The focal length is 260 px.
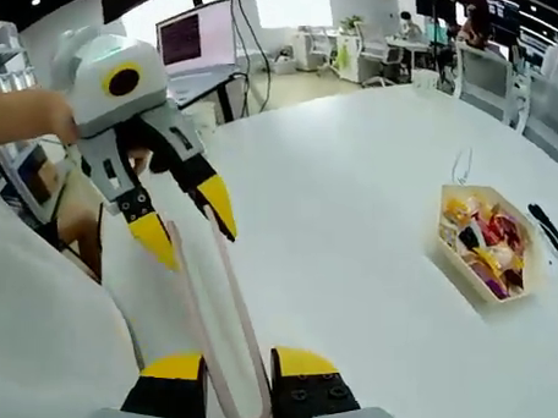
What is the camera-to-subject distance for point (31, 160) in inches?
60.45

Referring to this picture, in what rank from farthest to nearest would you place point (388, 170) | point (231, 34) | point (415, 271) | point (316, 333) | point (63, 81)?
point (231, 34)
point (388, 170)
point (415, 271)
point (316, 333)
point (63, 81)

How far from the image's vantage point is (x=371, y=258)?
29.0 cm

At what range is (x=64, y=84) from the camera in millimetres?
120

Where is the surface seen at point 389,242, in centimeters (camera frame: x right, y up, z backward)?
(14.1, -4.0, -30.5)

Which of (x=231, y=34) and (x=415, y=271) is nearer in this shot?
(x=415, y=271)

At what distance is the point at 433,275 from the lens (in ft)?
0.855

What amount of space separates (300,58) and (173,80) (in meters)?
4.169

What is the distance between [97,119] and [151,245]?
4.02 inches

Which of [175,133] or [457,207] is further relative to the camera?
[457,207]

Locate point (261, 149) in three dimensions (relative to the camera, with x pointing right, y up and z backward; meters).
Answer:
(-0.033, 0.118, -0.506)

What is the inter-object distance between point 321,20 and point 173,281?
573.8 cm

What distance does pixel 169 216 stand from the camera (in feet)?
1.238

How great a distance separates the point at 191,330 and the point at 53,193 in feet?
8.666

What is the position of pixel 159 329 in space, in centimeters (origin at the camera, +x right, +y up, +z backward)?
(-12.7, -13.1, -23.7)

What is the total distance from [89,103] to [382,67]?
12.860 ft

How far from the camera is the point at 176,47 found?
27.62 inches

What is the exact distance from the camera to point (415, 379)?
17.8 cm

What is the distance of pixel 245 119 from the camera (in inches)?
25.43

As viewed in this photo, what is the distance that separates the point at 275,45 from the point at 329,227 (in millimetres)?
5107

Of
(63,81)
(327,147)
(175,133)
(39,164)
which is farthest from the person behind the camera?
(39,164)

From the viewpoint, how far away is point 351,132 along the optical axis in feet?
1.763

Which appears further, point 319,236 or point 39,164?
point 39,164
